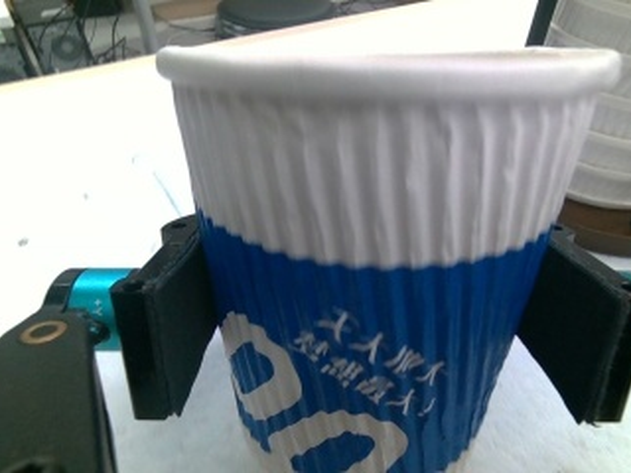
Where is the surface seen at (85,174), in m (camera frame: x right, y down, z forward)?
(-0.119, -0.032, 0.223)

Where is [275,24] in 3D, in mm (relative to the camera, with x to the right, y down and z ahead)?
(-96, -505, 1016)

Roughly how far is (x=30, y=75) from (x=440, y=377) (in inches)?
58.50

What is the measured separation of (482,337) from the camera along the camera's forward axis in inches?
2.88

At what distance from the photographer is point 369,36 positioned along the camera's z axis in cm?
35.3

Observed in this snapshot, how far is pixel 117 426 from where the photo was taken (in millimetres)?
126

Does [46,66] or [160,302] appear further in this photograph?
[46,66]

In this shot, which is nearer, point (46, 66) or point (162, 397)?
point (162, 397)

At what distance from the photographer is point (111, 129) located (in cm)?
25.5

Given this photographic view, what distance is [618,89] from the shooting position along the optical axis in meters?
0.15

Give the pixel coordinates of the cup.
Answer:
(387, 267)

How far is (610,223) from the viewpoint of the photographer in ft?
0.56

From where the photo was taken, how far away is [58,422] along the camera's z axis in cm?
4.8

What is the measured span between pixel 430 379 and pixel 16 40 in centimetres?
143.5

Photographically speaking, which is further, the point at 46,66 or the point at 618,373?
the point at 46,66

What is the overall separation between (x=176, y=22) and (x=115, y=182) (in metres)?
2.38

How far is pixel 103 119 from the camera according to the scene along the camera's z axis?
10.41 inches

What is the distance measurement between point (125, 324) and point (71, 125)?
0.775 feet
